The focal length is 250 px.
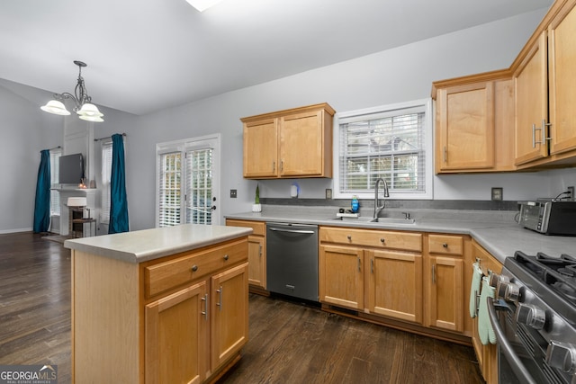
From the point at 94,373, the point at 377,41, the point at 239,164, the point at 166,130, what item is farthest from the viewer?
the point at 166,130

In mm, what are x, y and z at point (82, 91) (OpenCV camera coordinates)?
(-2684, -1316, 3268)

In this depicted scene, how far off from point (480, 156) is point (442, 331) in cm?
144

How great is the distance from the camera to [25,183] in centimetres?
711

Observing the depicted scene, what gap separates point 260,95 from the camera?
11.6 ft

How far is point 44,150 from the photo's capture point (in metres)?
7.16

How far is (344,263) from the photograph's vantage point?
2.29 meters

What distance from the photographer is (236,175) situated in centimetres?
373

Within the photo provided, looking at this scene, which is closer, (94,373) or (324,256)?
(94,373)

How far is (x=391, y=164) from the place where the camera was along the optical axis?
108 inches

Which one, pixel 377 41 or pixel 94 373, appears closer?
pixel 94 373

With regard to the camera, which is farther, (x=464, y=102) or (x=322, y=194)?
(x=322, y=194)

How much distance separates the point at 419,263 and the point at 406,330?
0.62 m

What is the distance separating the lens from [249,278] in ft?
9.36

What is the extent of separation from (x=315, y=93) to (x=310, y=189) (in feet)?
3.95

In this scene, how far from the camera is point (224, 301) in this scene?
1.52 m

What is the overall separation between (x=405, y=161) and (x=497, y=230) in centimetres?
110

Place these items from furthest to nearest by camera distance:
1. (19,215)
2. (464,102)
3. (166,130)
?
(19,215), (166,130), (464,102)

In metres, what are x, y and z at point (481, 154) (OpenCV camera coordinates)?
(1.58, -0.31, 2.05)

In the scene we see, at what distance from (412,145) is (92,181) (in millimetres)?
6777

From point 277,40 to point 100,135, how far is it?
17.6ft

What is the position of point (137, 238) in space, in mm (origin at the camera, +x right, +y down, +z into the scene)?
(-833, 259, 1384)

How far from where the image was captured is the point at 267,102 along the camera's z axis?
137 inches
